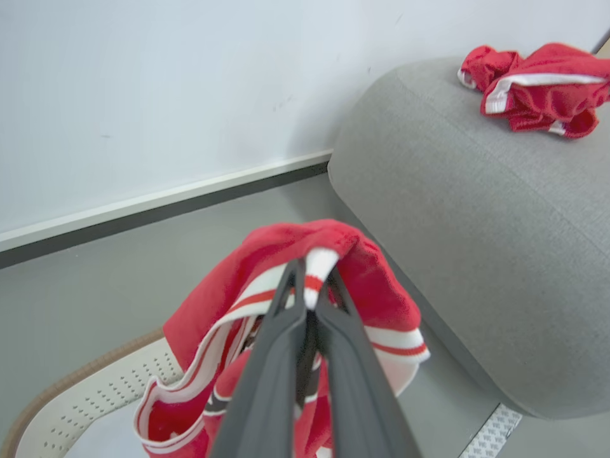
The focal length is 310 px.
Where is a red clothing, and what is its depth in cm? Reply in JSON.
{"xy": [544, 90], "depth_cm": 34.4}
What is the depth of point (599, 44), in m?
1.102
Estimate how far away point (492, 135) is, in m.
0.391
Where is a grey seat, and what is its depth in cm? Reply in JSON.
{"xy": [541, 228], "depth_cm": 34.9}
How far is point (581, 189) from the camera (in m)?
0.348
